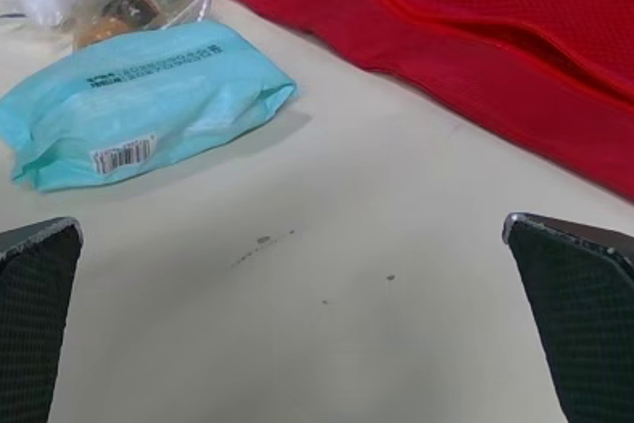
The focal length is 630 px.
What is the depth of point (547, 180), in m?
0.21
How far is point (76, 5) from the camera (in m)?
0.28
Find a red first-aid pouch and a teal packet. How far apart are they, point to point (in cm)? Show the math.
Red first-aid pouch: pixel (596, 58), depth ≈ 24.6 cm
Teal packet: pixel (137, 103), depth ≈ 20.2 cm
Gap in the image plane ≈ 17.5 cm
Depth gap = 24.6 − 20.2 = 4.4 cm
Total distance = √(gap in the image plane² + depth gap²) = √(17.5² + 4.4²) = 18.0 cm
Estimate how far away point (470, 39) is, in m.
0.26
